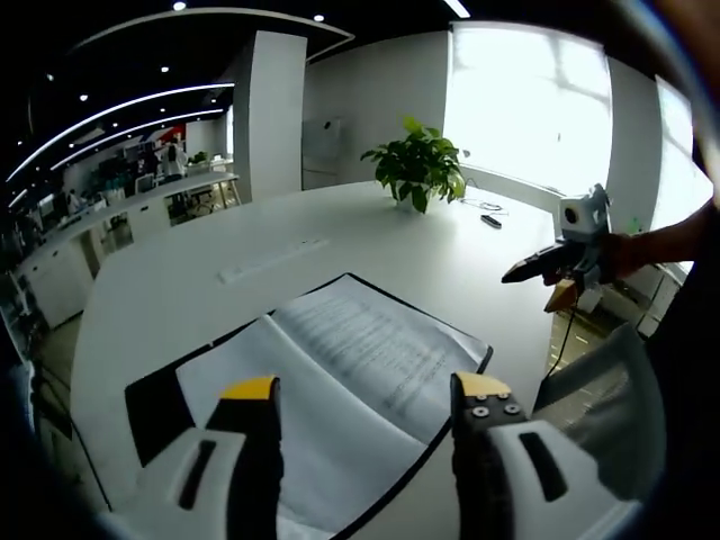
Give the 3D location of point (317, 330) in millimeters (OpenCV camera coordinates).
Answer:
(-67, 88, 333)

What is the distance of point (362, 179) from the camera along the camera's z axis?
302.8 centimetres

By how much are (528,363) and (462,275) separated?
0.867 feet

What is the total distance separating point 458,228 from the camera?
782 millimetres

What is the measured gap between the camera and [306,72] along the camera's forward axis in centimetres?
285.3

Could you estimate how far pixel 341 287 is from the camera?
0.44 m

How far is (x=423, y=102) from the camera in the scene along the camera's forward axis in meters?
2.13

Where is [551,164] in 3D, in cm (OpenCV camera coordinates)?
(179.4, -100.3, 157.0)

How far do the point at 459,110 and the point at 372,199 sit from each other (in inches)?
74.94

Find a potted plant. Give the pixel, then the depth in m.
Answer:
[416,169], 0.765 m

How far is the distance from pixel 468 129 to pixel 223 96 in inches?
249.84

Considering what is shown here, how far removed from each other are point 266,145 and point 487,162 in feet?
8.16

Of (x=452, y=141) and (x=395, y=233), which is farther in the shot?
(x=452, y=141)

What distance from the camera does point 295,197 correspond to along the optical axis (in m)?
1.06

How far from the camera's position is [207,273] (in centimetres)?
46.5

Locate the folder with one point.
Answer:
[152,388]

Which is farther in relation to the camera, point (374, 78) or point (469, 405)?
point (374, 78)

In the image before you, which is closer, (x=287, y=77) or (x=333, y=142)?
(x=287, y=77)

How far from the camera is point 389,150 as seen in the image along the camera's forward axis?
827mm
